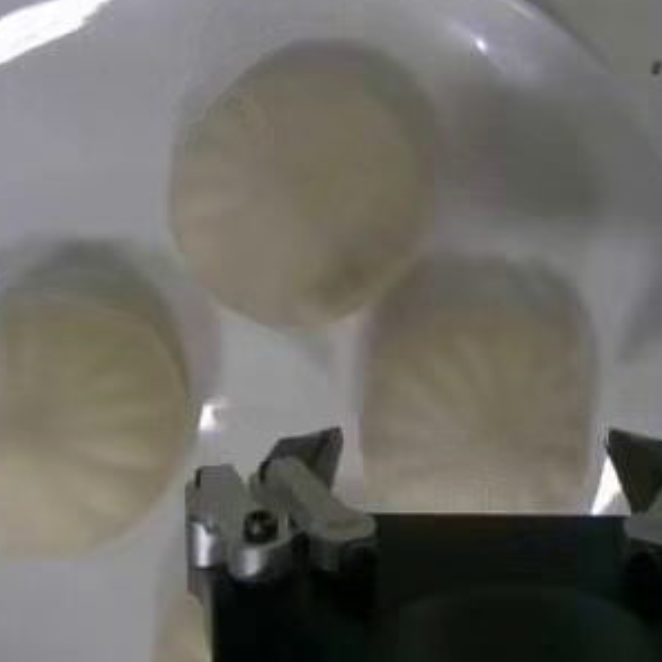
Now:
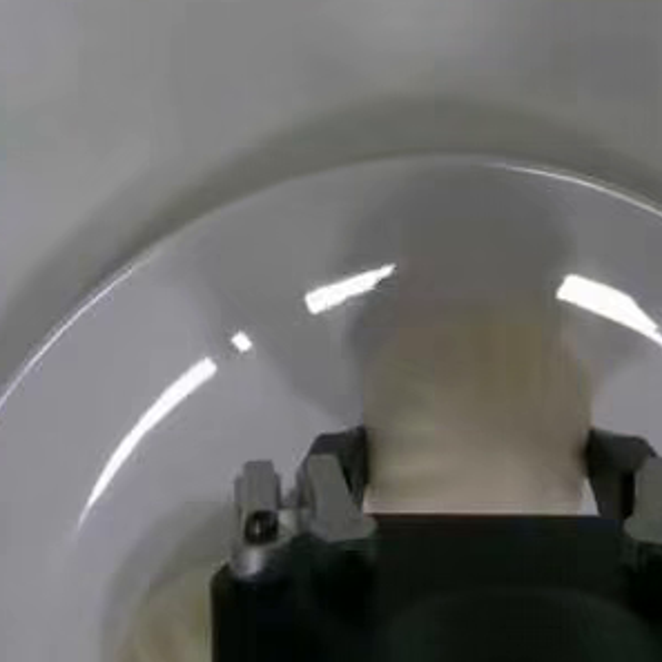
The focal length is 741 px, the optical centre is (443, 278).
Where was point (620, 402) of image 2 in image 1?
[464, 200]
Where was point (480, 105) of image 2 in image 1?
out of view
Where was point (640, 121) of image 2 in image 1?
out of view
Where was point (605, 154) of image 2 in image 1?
out of view
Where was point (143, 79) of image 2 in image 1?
out of view
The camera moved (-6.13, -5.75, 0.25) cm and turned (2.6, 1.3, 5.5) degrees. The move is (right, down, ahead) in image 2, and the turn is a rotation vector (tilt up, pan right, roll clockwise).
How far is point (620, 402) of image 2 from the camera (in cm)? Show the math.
Match in image 1: (464, 200)
Lens distortion: small
Corrected for the turn = (464, 200) rotated by (-2.6, -1.3, -5.5) degrees = (441, 233)
Parallax in x = 441 - 620 = -179 px
Pixels from centre = 441 - 443 = -2 px
Depth = (focal length * move right - pixels from centre * move ahead) / parallax = (741 * (-6.13) - (-2) * 0.25) / (-179) = (-4542.33 - (-0.5)) / (-179) = -4541.83 / (-179) = 25.4 cm
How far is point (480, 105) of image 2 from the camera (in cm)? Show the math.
Match in image 1: out of view, so can't triangulate
Depth by eye ≈ 25.3 cm
